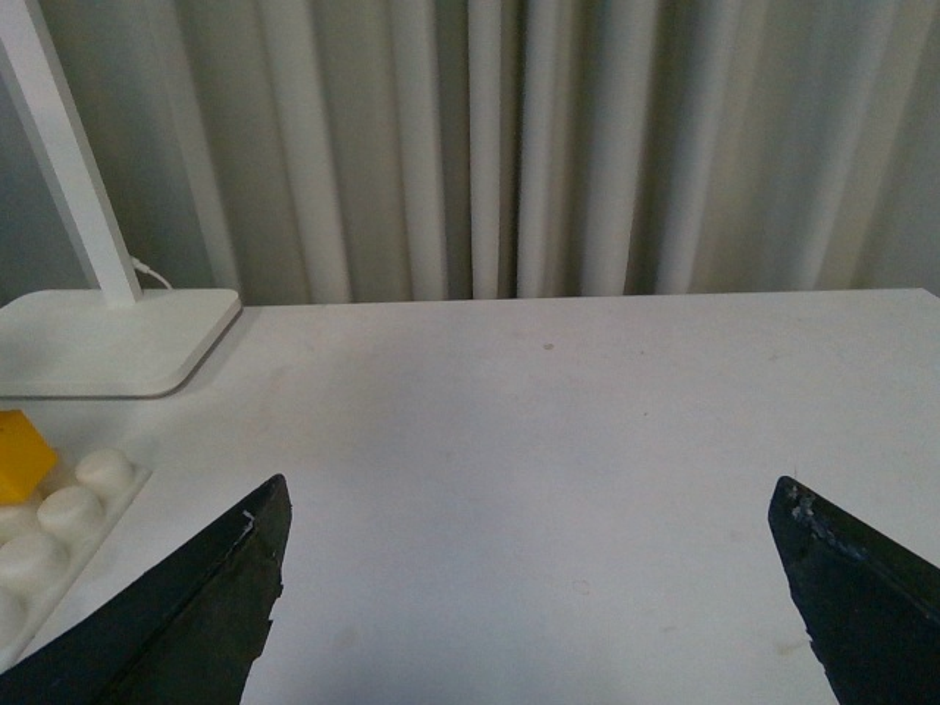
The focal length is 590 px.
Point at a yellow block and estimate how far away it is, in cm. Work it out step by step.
Pixel: (27, 456)
Edge pixels: (28, 420), (28, 495)
Apparent size = 495 - 420 = 75 px
Real size ≈ 3.8 cm
Depth = focal length · real size / apparent size = 590 · 3.8 / 75 = 29.9 cm
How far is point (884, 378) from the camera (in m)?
0.442
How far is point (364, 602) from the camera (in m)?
0.279
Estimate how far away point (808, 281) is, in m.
0.594
